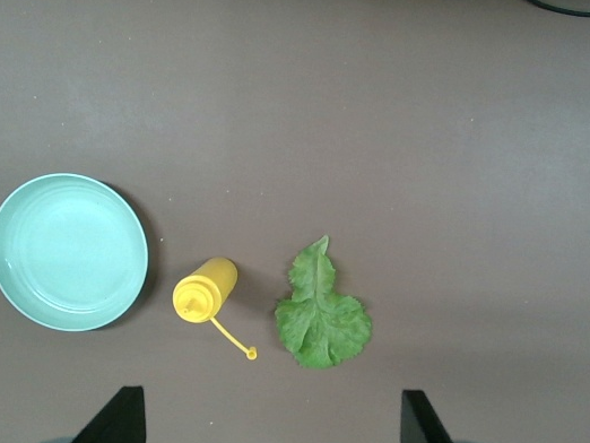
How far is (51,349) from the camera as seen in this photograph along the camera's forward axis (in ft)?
1.91

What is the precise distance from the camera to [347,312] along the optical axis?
55.1 cm

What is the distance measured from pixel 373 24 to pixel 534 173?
0.895 feet

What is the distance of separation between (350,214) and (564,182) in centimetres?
27.3

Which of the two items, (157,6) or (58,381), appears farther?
(58,381)

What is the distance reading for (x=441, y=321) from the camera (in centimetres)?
56.1

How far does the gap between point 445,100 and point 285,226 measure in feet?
0.83

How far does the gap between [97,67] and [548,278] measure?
24.83 inches

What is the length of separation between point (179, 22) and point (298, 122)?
190mm

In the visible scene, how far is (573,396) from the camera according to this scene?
0.56 metres

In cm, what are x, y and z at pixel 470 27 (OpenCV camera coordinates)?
(21.4, -23.6, 53.5)

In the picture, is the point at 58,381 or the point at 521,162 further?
the point at 58,381

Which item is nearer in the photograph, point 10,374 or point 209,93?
point 209,93

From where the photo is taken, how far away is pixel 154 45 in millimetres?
548

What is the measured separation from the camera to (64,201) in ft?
1.83

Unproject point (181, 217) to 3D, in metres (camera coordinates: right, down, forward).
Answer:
(-0.144, -0.005, 0.563)

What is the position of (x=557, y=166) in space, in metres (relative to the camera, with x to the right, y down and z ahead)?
(0.331, -0.069, 0.542)

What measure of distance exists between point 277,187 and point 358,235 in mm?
120

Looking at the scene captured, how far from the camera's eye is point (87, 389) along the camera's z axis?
584 millimetres

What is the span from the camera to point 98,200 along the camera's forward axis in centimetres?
55.6

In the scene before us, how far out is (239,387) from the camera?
0.58m
